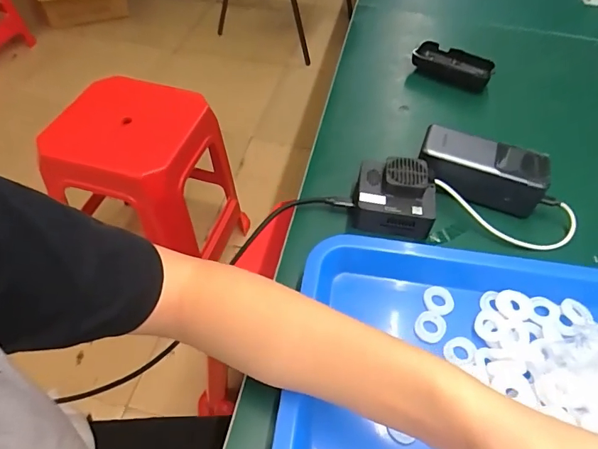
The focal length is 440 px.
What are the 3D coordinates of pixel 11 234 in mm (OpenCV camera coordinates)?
(-151, 5, 232)

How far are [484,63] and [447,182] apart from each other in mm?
261

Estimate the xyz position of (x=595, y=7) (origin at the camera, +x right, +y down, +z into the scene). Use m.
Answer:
(0.563, -0.412, 0.839)

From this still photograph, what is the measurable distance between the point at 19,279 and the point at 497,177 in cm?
41.9

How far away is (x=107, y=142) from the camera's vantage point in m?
0.863

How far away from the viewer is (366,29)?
2.441 feet

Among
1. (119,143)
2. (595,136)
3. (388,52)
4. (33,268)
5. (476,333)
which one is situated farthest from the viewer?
(119,143)

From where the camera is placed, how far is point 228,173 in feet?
3.872

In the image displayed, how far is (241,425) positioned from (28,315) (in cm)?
15.9

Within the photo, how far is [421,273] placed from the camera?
407 millimetres

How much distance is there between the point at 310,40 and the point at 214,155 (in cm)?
119.0

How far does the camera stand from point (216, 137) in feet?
3.506

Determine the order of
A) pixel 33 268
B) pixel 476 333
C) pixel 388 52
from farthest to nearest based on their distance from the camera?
pixel 388 52 → pixel 476 333 → pixel 33 268

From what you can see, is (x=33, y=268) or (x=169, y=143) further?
(x=169, y=143)

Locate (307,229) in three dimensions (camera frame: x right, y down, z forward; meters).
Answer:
(0.009, 0.006, 0.472)

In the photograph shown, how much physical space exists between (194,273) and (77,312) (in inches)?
3.29

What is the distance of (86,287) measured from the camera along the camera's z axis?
26.6cm

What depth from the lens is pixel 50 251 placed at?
0.246 meters

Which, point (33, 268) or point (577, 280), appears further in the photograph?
point (577, 280)

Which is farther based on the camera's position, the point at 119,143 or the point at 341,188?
the point at 119,143

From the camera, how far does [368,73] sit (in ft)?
2.115

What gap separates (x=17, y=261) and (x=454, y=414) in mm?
240

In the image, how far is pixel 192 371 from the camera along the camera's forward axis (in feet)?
3.314
